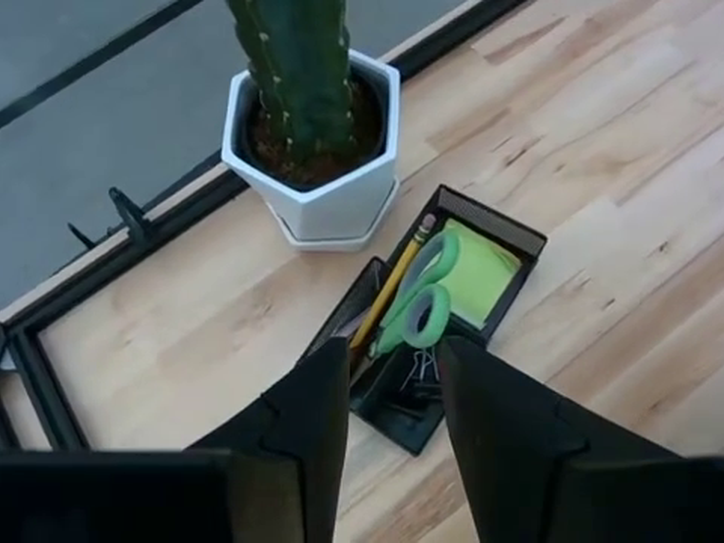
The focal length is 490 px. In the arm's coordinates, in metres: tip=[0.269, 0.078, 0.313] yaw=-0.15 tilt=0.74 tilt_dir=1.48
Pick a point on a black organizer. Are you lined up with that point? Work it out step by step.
Black organizer: pixel (408, 429)
Where the gripper would land if it went straight down: (387, 444)
Gap right in the picture ≈ 0.017 m
Gap up in the picture ≈ 0.012 m
Picture right, in the arm's axes = (cos(yaw), sin(yaw)) = (cos(-0.15), sin(-0.15)) = (0.989, -0.149)
Picture up, in the arm's axes = (-sin(yaw), cos(yaw)) = (0.149, 0.989)
Move = gap right × picture right + gap up × picture up = 0.017 × (0.989, -0.149) + 0.012 × (0.149, 0.989) = (0.019, 0.009) m
New position = tip + move = (0.269, 0.078) + (0.019, 0.009) = (0.288, 0.087) m
Distance to move = √(0.019² + 0.009²) = 0.021 m
Lined up (within 0.02 m)? 0.021 ≥ 0.02, so no
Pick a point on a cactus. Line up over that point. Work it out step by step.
Cactus: pixel (291, 30)
Where the gripper would land if it went straight down: (387, 444)
Gap right in the picture ≈ -0.049 m
Gap up in the picture ≈ 0.202 m
Picture right, in the arm's axes = (cos(yaw), sin(yaw)) = (cos(-0.15), sin(-0.15)) = (0.989, -0.149)
Picture up, in the arm's axes = (-sin(yaw), cos(yaw)) = (0.149, 0.989)
Move = gap right × picture right + gap up × picture up = -0.049 × (0.989, -0.149) + 0.202 × (0.149, 0.989) = (-0.018, 0.207) m
New position = tip + move = (0.269, 0.078) + (-0.018, 0.207) = (0.251, 0.285) m
Distance to move = √((-0.018)² + 0.207²) = 0.208 m
Lined up before the move (within 0.02 m)? 0.208 ≥ 0.02, so no
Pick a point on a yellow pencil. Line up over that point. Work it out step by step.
Yellow pencil: pixel (365, 329)
Where the gripper would land if it went straight down: (387, 444)
Gap right in the picture ≈ -0.015 m
Gap up in the picture ≈ 0.077 m
Picture right, in the arm's axes = (cos(yaw), sin(yaw)) = (cos(-0.15), sin(-0.15)) = (0.989, -0.149)
Picture up, in the arm's axes = (-sin(yaw), cos(yaw)) = (0.149, 0.989)
Move = gap right × picture right + gap up × picture up = -0.015 × (0.989, -0.149) + 0.077 × (0.149, 0.989) = (-0.003, 0.078) m
New position = tip + move = (0.269, 0.078) + (-0.003, 0.078) = (0.266, 0.156) m
Distance to move = √((-0.003)² + 0.078²) = 0.078 m
Lined up before the move (within 0.02 m)? 0.078 ≥ 0.02, so no
